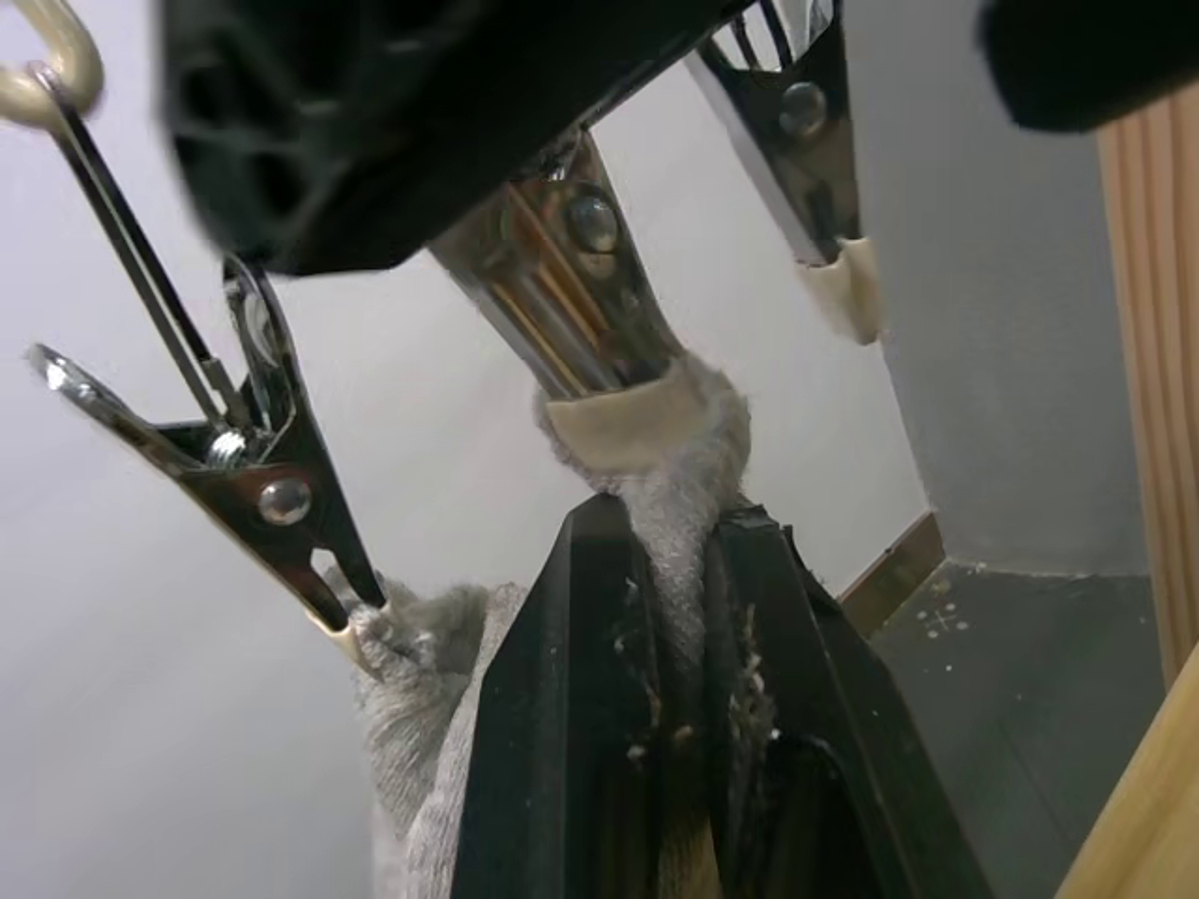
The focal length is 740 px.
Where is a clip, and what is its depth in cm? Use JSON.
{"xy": [564, 263], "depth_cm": 8.6}
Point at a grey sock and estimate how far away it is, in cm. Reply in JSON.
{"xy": [703, 452], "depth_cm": 9.1}
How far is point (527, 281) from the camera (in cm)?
8.6
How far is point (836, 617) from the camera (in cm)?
7.1
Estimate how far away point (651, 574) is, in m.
0.078
